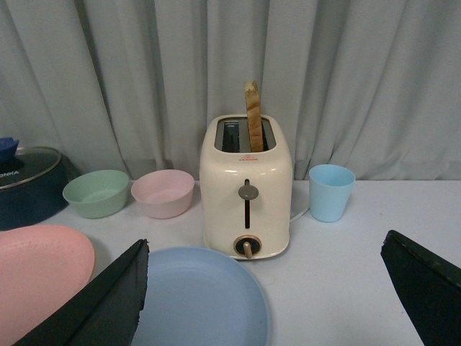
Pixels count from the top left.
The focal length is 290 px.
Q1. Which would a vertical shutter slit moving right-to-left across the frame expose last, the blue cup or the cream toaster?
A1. the cream toaster

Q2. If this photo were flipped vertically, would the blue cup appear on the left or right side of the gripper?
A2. right

